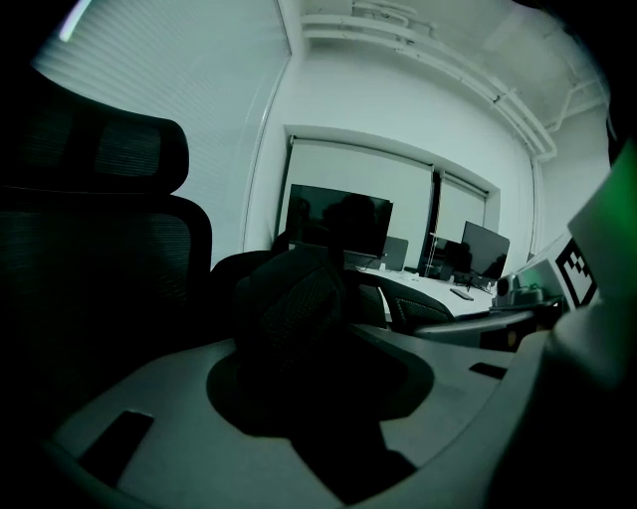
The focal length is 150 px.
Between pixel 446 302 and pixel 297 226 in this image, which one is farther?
pixel 297 226

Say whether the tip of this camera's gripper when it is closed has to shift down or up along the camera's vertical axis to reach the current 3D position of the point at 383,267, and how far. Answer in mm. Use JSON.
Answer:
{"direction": "down", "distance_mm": 50}

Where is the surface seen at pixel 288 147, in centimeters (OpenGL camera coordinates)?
(-29.0, 99.4, -121.5)

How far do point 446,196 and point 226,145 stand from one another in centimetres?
184.9

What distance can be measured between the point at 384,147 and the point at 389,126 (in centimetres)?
18.8

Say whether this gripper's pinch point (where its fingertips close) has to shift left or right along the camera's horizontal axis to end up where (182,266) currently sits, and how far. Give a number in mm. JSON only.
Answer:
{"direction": "left", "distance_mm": 295}

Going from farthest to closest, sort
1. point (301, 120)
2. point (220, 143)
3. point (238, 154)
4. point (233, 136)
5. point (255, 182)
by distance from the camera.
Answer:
point (301, 120)
point (255, 182)
point (238, 154)
point (233, 136)
point (220, 143)

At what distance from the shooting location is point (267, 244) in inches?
49.19

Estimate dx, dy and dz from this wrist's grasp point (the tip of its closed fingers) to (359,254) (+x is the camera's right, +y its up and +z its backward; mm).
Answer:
(250, 48, -832)

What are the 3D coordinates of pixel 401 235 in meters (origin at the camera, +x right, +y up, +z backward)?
(0.735, 0.172, -1.245)

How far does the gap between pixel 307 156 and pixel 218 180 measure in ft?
2.918

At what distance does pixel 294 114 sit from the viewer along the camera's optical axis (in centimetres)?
99.4

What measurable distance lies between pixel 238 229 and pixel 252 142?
0.524 m

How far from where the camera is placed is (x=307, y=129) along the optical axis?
3.463ft

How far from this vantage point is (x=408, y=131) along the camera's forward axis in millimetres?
969

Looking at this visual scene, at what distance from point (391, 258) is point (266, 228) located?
3.286 ft

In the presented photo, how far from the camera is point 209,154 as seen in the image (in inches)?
18.16

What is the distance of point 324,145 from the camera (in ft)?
3.827

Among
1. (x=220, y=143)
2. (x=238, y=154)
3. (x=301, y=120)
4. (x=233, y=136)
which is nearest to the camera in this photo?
(x=220, y=143)

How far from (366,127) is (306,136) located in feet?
1.743

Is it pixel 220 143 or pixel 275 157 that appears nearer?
pixel 220 143

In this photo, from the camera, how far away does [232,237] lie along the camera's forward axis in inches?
30.15

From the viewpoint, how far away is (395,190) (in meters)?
1.192

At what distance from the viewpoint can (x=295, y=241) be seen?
3.136 feet

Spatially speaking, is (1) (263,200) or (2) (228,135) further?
(1) (263,200)

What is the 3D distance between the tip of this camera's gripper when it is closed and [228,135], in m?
0.844

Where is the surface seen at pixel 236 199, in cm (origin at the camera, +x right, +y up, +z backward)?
(-44.9, 29.9, -73.1)
